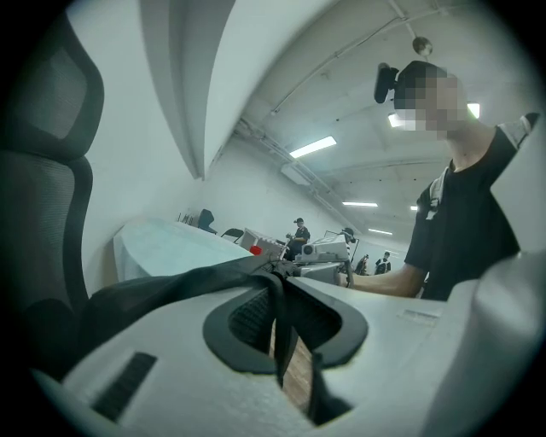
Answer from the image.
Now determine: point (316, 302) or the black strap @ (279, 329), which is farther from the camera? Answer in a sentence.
The black strap @ (279, 329) is the more distant one.
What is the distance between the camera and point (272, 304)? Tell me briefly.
Roughly 0.092 m.
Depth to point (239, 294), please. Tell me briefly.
Roughly 0.080 m.
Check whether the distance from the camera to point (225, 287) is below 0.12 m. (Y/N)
Y
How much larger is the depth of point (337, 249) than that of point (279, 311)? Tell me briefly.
About 0.130 m.
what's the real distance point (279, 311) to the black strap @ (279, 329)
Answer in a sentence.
My estimate is 0.019 m.
